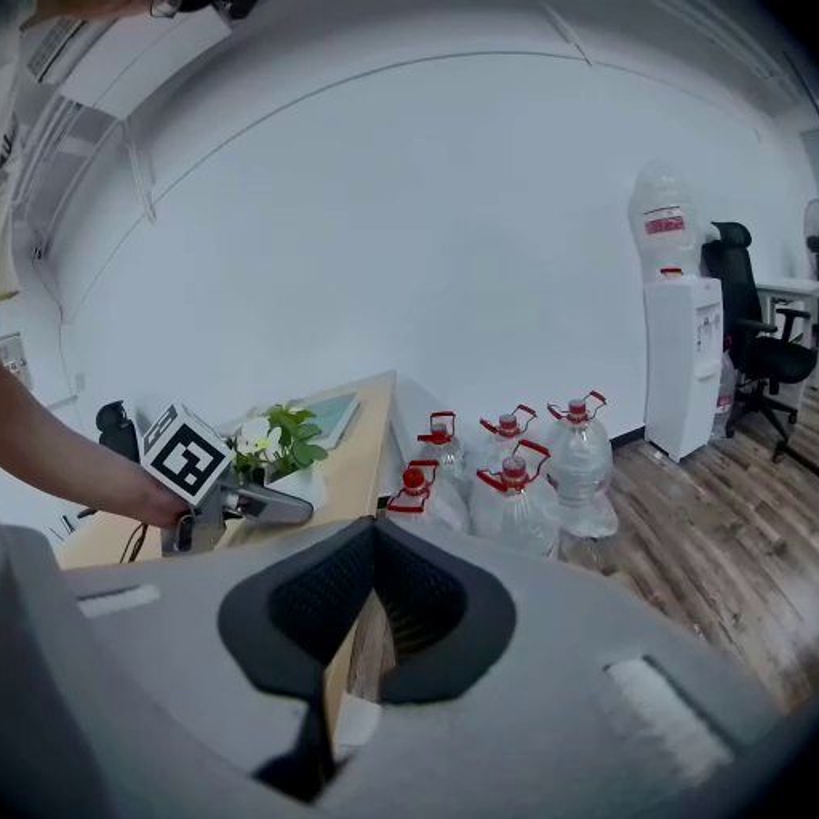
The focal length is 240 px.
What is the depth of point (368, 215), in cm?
79.7
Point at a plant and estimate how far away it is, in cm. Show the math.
Position in the image: (275, 439)
Edge pixels: (263, 415), (288, 474)
Span in the image = sqrt((288 - 263)^2 + (474 - 415)^2) = 64 px
True span: about 7.8 cm
Depth = focal length * true span / span in the image = 240 * 7.8 / 64 = 29.2 cm
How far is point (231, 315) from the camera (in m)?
1.006
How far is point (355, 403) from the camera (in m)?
0.612
